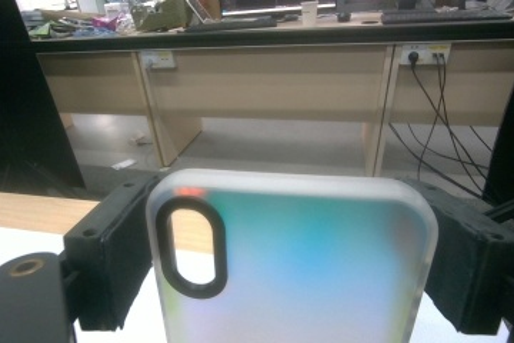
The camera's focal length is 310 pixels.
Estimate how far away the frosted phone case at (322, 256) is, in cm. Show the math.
True span ≈ 7.0 cm
Edge pixels: (153, 256), (431, 256)
Span in the image = 431 - 153 = 278 px
Depth = focal length * true span / span in the image = 310 * 7.0 / 278 = 7.8 cm
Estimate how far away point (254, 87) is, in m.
1.52
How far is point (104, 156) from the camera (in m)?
2.07
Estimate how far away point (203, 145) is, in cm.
211.3
